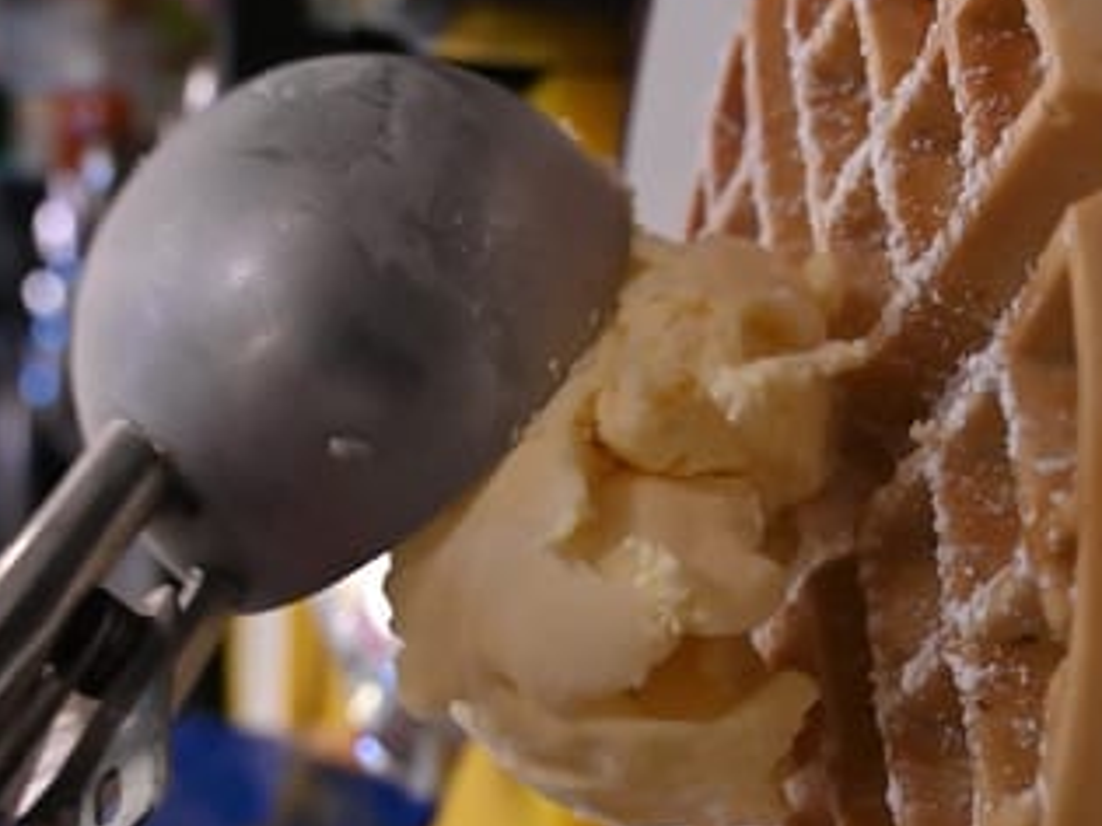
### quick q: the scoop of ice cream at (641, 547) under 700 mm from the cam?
yes

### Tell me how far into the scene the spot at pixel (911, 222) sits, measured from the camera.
approximately 34.9 cm

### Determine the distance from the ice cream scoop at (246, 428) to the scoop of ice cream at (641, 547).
approximately 4.5 cm

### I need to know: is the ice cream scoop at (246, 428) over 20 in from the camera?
no

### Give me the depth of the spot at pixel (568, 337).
approximately 35.5 cm

